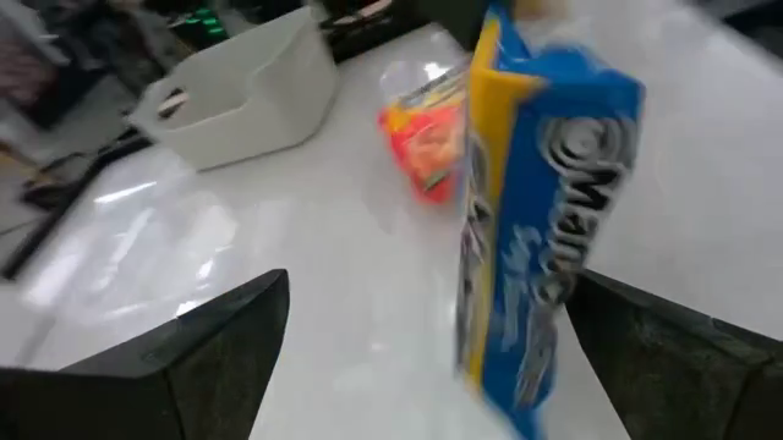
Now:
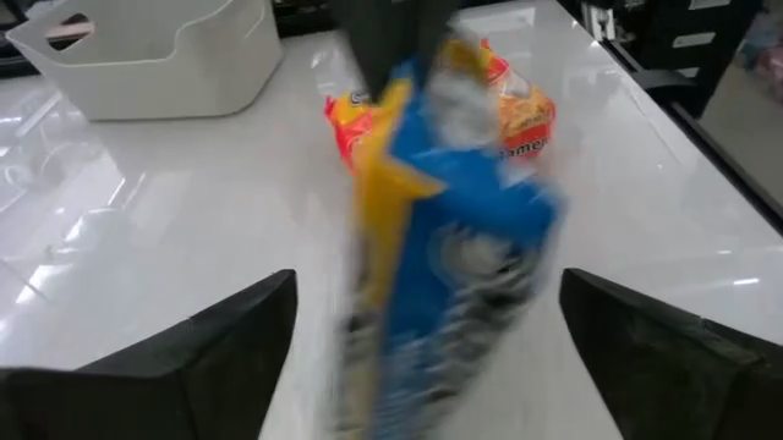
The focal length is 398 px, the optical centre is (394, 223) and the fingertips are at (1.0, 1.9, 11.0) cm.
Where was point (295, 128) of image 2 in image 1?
[356, 145]
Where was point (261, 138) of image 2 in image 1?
[329, 159]
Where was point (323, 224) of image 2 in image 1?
[391, 227]
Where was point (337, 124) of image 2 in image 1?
[390, 132]
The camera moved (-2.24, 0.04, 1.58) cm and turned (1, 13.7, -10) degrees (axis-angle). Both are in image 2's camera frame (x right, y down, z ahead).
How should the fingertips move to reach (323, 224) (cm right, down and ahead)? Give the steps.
Match in image 1: (391, 227)
Lens distortion: small
With the camera's turn undone = (391, 227) rotated by (-1, -13.7, 10) degrees = (293, 225)
Disparity in x = 293 - 323 = -30 px
Pixels from centre = 293 - 394 = -101 px
Depth = (focal length * move right - pixels from centre * move ahead) / disparity = (398 * (-2.24) - (-101) * 1.58) / (-30) = (-891.52 - (-159.58)) / (-30) = -731.94 / (-30) = 24.4 cm
Right of the camera = (x - centre x) * depth / focal length = (323 - 394) * 24.4 / 398 = -4.4 cm
Down from the camera = (y - centre y) * depth / focal length = (224 - 223) * 24.4 / 398 = 0.1 cm
Offset = (right, down, depth) - fingertips = (-4.4, 0.1, 24.4) - (1.0, 1.9, 11.0) = (-5.4, -1.8, 13.4) cm
Would the fingertips close on that exact spot? no
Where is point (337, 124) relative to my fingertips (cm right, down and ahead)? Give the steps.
Match in image 1: (390, 132)
Lens distortion: small
With the camera's turn undone = (390, 132) rotated by (-1, -13.7, 10) degrees = (309, 129)
Disparity in x = 309 - 337 = -28 px
Pixels from centre = 309 - 394 = -85 px
Depth = (focal length * move right - pixels from centre * move ahead) / disparity = (398 * (-2.24) - (-85) * 1.58) / (-28) = (-891.52 - (-134.3)) / (-28) = -757.22 / (-28) = 27.0 cm
Right of the camera = (x - centre x) * depth / focal length = (337 - 394) * 27.0 / 398 = -3.9 cm
Down from the camera = (y - centre y) * depth / focal length = (124 - 223) * 27.0 / 398 = -6.7 cm
Offset = (right, down, depth) - fingertips = (-3.9, -6.7, 27.0) - (1.0, 1.9, 11.0) = (-4.9, -8.6, 16.0) cm
Would the fingertips close on that exact spot? no
